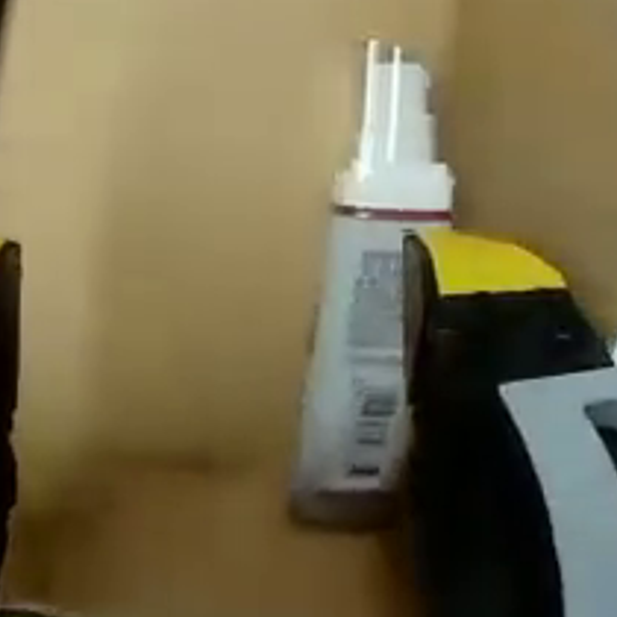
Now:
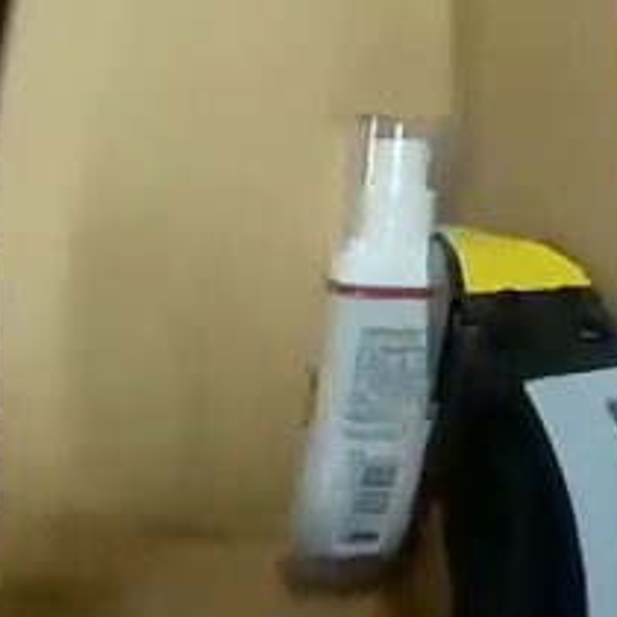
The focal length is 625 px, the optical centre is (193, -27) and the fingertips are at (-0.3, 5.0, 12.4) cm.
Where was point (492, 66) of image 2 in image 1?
[491, 11]
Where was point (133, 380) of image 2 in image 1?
[139, 306]
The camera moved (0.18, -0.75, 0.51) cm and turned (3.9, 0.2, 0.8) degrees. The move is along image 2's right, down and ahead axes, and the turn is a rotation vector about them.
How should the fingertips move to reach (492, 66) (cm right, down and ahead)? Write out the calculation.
In image 1: (491, 11)
Lens distortion: too large to triangulate
Estimated depth ≈ 13.5 cm
Right of the camera ≈ 7.1 cm
Down from the camera ≈ 2.2 cm
From the fingertips = (right, down, depth) - fingertips = (7.1, 2.2, 13.5) - (-0.3, 5.0, 12.4) = (7.4, -2.8, 1.1) cm
If I closed now, would that point be between the fingertips? no
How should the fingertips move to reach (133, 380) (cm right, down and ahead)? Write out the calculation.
In image 1: (139, 306)
Lens distortion: too large to triangulate
Estimated depth ≈ 13.8 cm
Right of the camera ≈ -1.6 cm
Down from the camera ≈ 10.7 cm
From the fingertips = (right, down, depth) - fingertips = (-1.6, 10.7, 13.8) - (-0.3, 5.0, 12.4) = (-1.3, 5.7, 1.4) cm
If I closed now, would that point be between the fingertips? no
